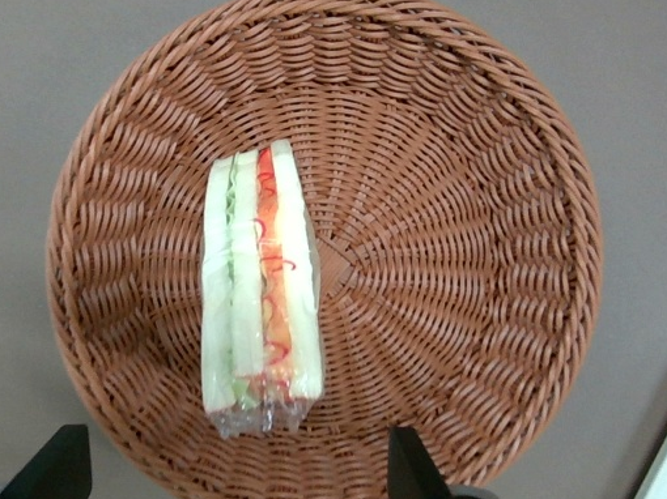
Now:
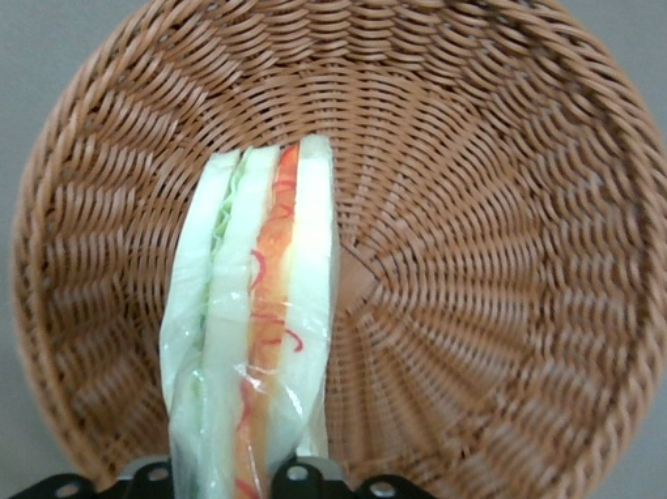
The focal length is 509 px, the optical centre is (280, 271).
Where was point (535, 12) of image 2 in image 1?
[464, 38]
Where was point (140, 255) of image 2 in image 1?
[151, 257]
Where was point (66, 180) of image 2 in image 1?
[88, 199]
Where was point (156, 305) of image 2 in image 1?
[167, 299]
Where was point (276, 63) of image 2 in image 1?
[256, 89]
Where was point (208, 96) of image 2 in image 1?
[200, 120]
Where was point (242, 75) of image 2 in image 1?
[228, 101]
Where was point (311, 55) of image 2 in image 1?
[285, 81]
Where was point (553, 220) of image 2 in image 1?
[500, 206]
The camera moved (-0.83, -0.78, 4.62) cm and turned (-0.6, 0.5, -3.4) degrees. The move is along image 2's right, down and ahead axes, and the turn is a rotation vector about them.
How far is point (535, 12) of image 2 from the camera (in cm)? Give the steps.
In image 1: (464, 38)
Lens distortion: small
Without the rotation = (464, 38) rotated by (0.6, -0.5, 3.4) degrees = (474, 44)
Parallax in x = 474 - 535 = -61 px
Pixels from centre = 474 - 280 = 194 px
Depth = (focal length * move right - pixels from centre * move ahead) / parallax = (509 * (-0.83) - 194 * 4.62) / (-61) = (-422.47 - 896.28) / (-61) = -1318.75 / (-61) = 21.6 cm
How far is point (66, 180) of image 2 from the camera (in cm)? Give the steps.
In image 1: (88, 199)
Lens distortion: small
Without the rotation = (88, 199) rotated by (0.6, -0.5, 3.4) degrees = (87, 182)
Parallax in x = 87 - 66 = 21 px
Pixels from centre = 87 - 280 = -193 px
Depth = (focal length * move right - pixels from centre * move ahead) / parallax = (509 * (-0.83) - (-193) * 4.62) / 21 = (-422.47 - (-891.66)) / 21 = 469.19 / 21 = 22.3 cm
